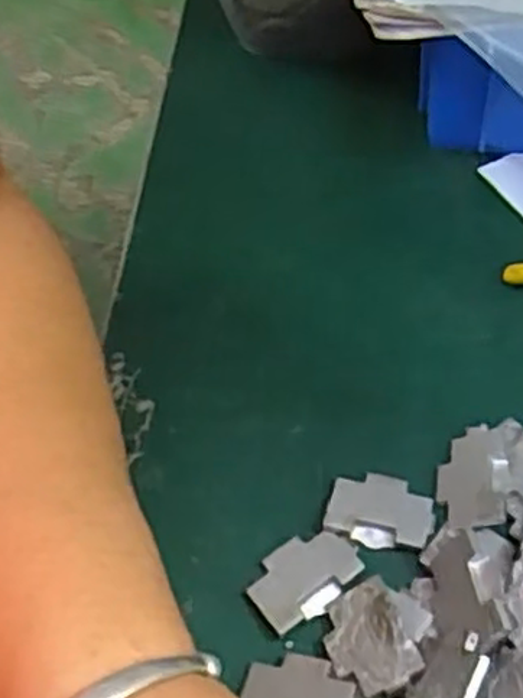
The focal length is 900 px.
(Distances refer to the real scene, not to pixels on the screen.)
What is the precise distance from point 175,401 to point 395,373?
84 mm

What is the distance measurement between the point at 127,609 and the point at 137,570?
1.3cm

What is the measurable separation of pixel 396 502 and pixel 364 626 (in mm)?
45

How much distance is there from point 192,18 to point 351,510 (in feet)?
0.89

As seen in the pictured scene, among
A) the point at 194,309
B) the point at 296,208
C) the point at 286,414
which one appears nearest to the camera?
the point at 286,414

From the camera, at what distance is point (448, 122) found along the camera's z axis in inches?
14.98

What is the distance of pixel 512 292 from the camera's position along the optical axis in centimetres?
35.7

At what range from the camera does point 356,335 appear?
0.35 metres

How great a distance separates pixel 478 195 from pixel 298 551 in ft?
0.59

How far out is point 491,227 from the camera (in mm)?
378

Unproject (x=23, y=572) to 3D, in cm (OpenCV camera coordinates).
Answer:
(-5.1, 4.8, 20.5)

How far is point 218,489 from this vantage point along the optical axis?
32.3 cm

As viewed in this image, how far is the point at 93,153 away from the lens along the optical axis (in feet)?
5.04

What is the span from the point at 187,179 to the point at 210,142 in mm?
27

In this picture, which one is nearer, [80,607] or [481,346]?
[80,607]

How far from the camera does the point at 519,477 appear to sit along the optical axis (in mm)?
305

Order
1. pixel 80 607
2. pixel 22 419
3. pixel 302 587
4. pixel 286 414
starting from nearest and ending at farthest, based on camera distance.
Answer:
pixel 80 607 < pixel 22 419 < pixel 302 587 < pixel 286 414

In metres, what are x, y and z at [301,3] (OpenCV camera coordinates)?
(0.018, -0.162, 0.413)

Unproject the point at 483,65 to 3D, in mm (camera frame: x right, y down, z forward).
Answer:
(84, -108, 330)

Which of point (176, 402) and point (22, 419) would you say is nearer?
point (22, 419)

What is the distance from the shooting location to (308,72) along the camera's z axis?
17.59 inches

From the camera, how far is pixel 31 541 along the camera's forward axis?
210 mm

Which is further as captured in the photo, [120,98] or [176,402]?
[120,98]
